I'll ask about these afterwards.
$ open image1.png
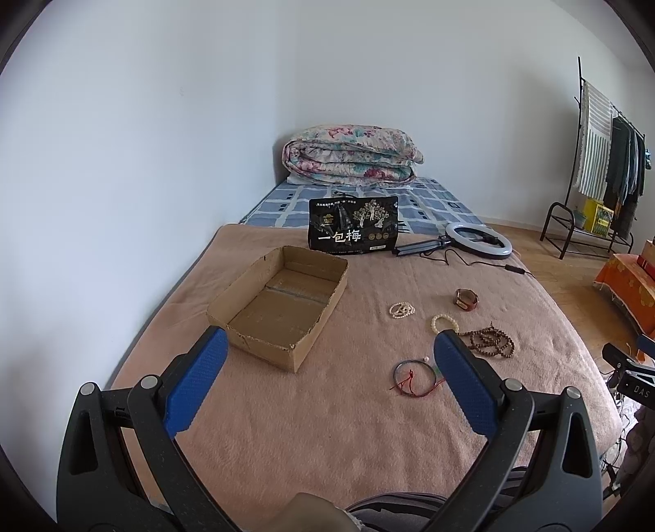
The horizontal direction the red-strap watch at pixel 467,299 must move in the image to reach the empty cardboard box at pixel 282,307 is left.
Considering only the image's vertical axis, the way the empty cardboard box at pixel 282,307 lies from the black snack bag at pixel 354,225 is down.
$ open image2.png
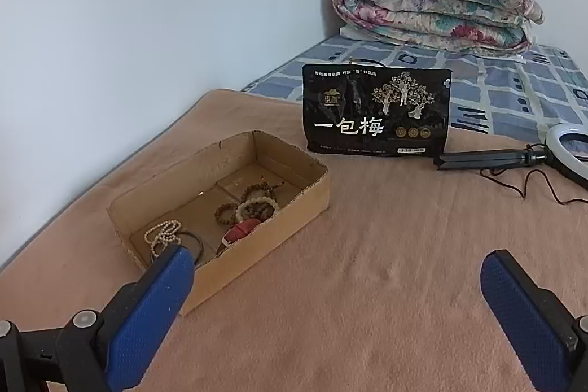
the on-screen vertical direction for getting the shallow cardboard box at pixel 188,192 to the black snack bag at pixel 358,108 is up
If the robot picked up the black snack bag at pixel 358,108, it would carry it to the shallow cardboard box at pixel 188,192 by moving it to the left in the frame.
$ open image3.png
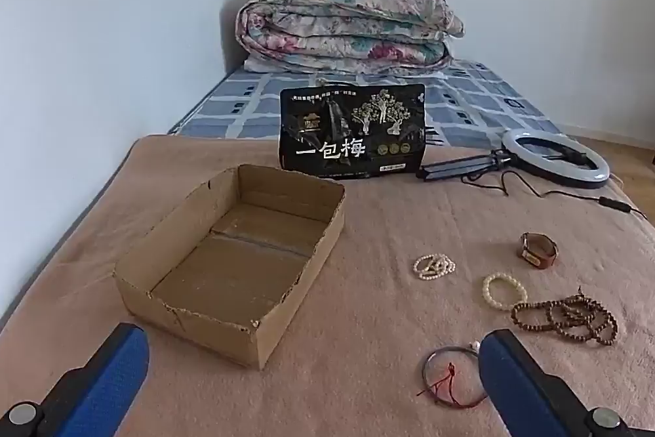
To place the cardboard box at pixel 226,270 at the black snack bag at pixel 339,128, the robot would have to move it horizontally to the right in the image.
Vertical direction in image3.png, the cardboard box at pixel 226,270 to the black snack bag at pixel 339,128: up.
